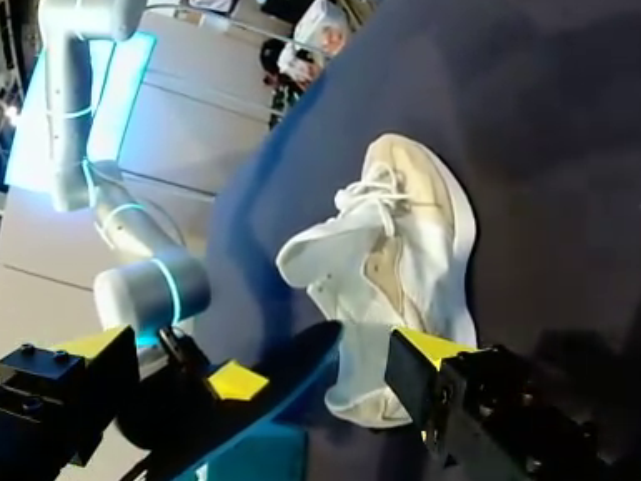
1. Tell me the distance from the camera to the spot at (124,69). Reply in plain English.
Maybe 1.55 metres.
2. How far back from the lens is the spot at (360,237)? Reply in plain English.
Roughly 0.27 metres from the viewpoint.
3. Tell me which of the spot at (458,312) and the spot at (200,9) is more distant from the lens. Reply in plain English.
The spot at (200,9) is further.
